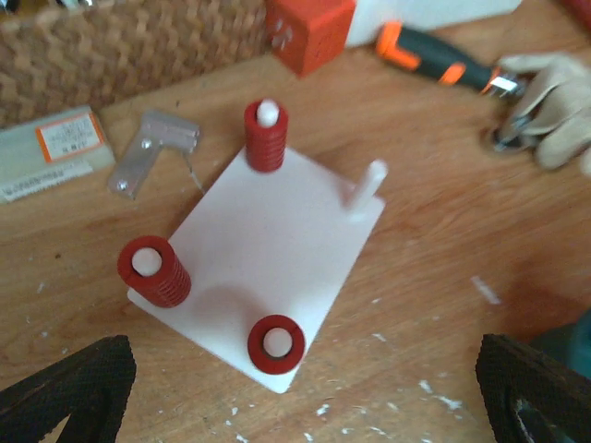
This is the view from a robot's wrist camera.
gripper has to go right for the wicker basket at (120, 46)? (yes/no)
No
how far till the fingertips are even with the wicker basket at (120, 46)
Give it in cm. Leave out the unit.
21.4
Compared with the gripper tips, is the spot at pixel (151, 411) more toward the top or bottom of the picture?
Bottom
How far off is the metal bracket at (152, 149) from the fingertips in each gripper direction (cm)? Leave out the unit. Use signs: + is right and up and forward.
-12.1, 0.4, 20.9
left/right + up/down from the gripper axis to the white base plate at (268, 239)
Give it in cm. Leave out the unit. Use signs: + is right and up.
-2.7, -4.9
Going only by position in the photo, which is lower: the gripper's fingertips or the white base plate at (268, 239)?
The gripper's fingertips
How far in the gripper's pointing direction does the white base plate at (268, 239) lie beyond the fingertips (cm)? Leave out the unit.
15.8
